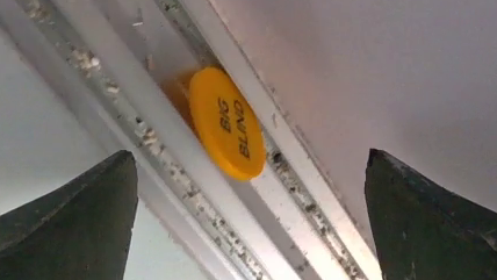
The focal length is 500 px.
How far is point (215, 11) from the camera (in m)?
0.209
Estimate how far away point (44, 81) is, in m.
0.141
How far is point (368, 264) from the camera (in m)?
0.263
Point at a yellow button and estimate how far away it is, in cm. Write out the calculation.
Location: (224, 121)
Edges: (196, 74), (256, 176)
Size in the image = √((256 - 196)² + (176 - 74)²) = 118 px
Actual size ≈ 4.7 cm
Distance = focal length × actual size / size in the image = 500 × 4.7 / 118 = 19.9 cm
